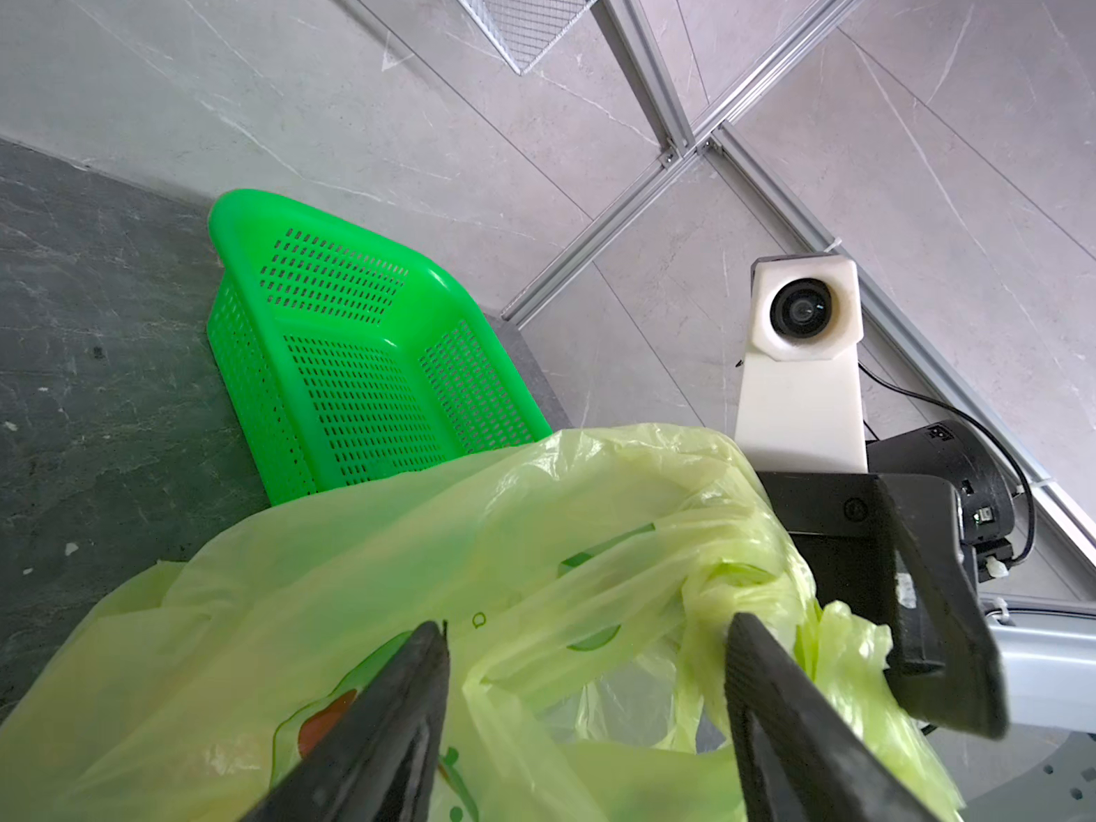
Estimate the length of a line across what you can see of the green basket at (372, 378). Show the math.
Physical span ≈ 24.7 cm
Opposite edges: (216, 357), (468, 295)
Span in pixels = √((468 - 216)² + (357 - 295)²) = 260 px
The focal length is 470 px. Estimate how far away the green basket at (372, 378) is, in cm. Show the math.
Depth = focal length · physical span / span in pixels = 470 · 24.7 / 260 = 44.6 cm
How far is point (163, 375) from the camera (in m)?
0.312
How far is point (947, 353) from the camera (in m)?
0.640
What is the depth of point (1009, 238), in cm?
61.9
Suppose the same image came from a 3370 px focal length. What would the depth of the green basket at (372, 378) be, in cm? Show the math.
Depth = focal length · physical span / span in pixels = 3370 · 24.7 / 260 = 320.1 cm
